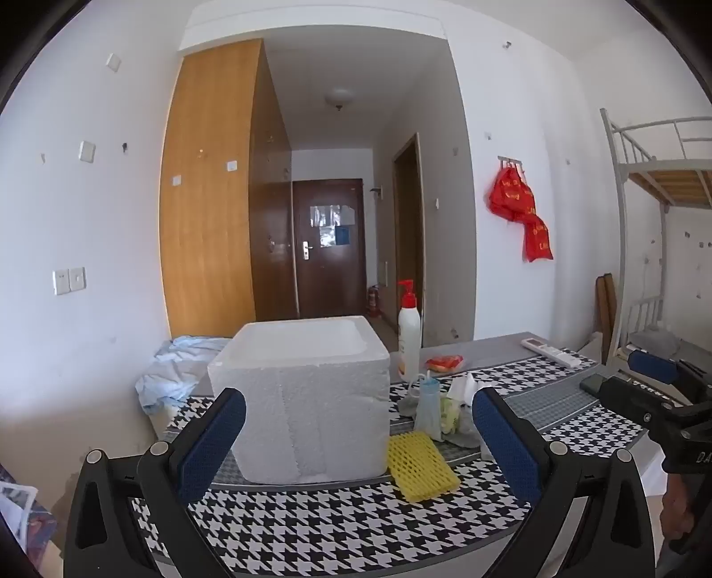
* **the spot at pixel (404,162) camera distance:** 2.6 meters
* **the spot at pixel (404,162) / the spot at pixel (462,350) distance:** 2.5 meters
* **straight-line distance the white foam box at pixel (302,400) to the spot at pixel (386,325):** 3.2 meters
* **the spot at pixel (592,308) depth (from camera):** 1.7 meters
